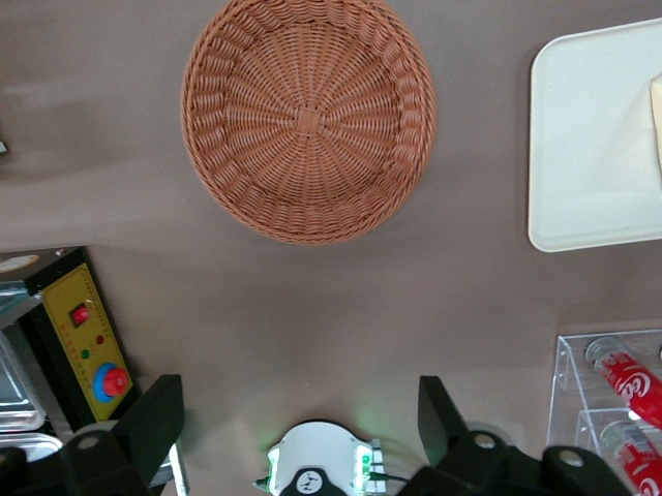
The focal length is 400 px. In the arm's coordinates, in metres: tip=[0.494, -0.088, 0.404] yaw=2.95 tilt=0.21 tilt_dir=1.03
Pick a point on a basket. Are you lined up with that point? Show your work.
Basket: pixel (309, 116)
Going straight down, the gripper lands at: (344, 186)
Offset right in the image ≈ -0.043 m
Offset up in the image ≈ 0.089 m
Image right, in the arm's axes = (cos(yaw), sin(yaw)) = (cos(2.95), sin(2.95)) = (-0.982, 0.190)
Image up, in the arm's axes = (-sin(yaw), cos(yaw)) = (-0.190, -0.982)
Move = offset right × image right + offset up × image up = -0.043 × (-0.982, 0.190) + 0.089 × (-0.190, -0.982) = (0.025, -0.096) m
Goal = tip + move = (0.494, -0.088) + (0.025, -0.096) = (0.519, -0.184) m
Distance to move = √(0.025² + (-0.096)²) = 0.099 m
Lined up (within 0.02 m)? 0.099 ≥ 0.02, so no
